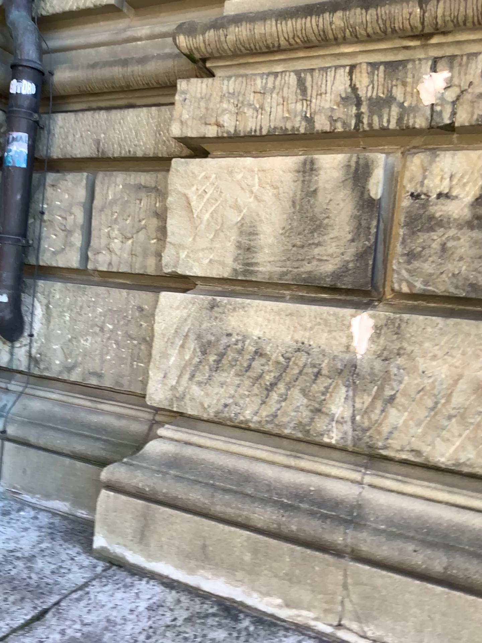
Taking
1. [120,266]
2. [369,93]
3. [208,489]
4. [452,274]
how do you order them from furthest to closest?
[120,266]
[208,489]
[369,93]
[452,274]

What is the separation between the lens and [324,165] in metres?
1.78

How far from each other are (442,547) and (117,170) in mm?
1986

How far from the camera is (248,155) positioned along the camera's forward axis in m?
2.00

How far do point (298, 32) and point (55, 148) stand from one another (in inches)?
51.2

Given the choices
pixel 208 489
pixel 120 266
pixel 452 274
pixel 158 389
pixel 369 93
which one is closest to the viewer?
pixel 452 274

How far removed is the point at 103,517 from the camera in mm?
1950

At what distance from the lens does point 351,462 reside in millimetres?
1790

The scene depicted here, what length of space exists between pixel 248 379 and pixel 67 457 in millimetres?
991

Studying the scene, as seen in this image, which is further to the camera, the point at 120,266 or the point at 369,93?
the point at 120,266

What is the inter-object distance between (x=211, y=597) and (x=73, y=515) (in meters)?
0.78

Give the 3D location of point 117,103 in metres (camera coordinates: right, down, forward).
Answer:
(-0.55, -0.96, 2.41)

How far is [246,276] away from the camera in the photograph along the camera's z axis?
1.90 meters

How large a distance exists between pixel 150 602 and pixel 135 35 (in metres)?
2.30

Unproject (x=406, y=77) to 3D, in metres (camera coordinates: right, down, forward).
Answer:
(0.52, -0.74, 1.66)

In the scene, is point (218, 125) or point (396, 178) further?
point (218, 125)

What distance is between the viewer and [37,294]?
2.52 meters

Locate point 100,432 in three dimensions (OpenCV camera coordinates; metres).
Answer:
(-0.61, 0.51, 2.32)

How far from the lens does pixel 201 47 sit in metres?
1.96

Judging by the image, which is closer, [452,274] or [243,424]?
[452,274]

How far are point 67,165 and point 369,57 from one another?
59.0 inches

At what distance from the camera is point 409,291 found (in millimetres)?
1680

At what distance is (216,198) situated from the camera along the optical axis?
1.95m
